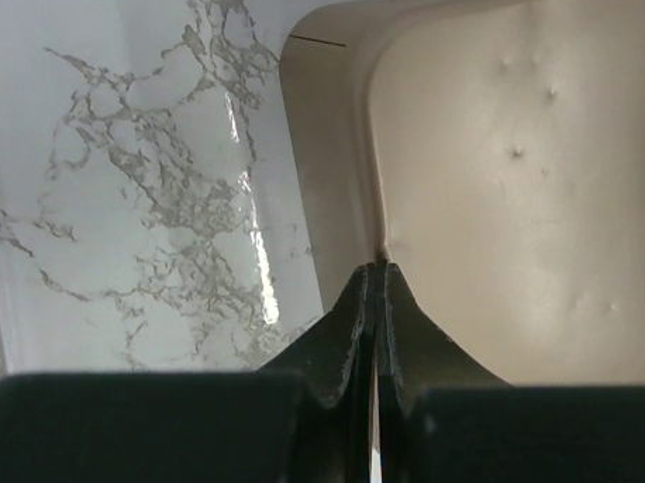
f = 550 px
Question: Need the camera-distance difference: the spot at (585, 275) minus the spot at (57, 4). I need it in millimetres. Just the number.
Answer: 29

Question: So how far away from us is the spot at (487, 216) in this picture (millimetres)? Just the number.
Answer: 157

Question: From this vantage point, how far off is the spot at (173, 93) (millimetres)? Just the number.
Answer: 171

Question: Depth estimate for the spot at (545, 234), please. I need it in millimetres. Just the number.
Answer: 167

